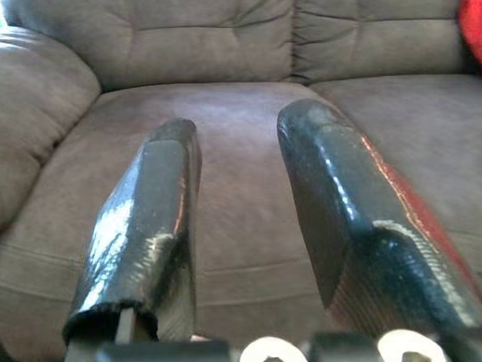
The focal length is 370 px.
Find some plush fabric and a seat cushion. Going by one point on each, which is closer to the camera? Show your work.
Plush fabric: at (155, 13), depth: about 80.4 cm
Seat cushion: at (254, 281), depth: about 41.6 cm
Comparison: 41.6 < 80.4
Answer: seat cushion
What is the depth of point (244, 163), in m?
0.48
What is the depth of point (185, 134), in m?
0.08
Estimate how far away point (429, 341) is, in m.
0.05
